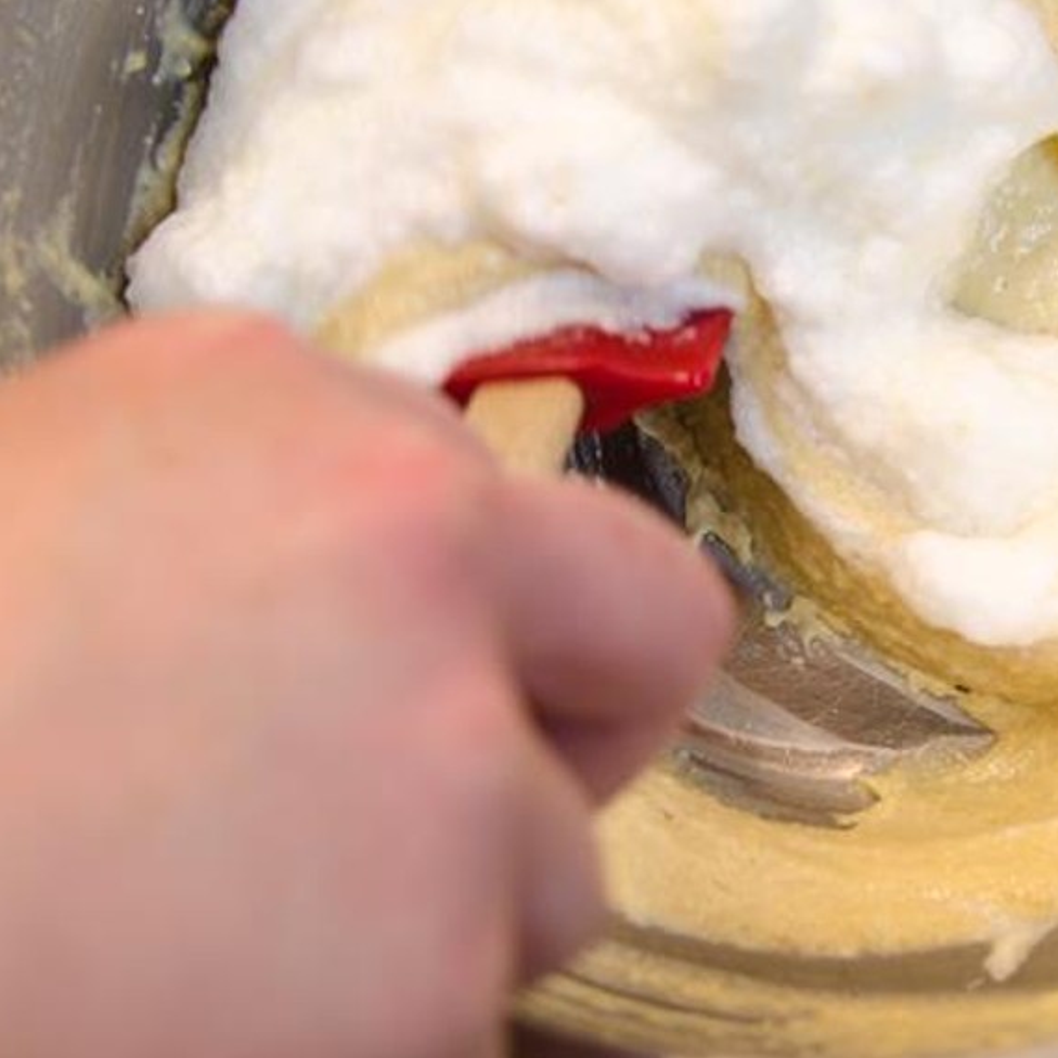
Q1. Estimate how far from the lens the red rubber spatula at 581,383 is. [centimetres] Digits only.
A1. 47.8

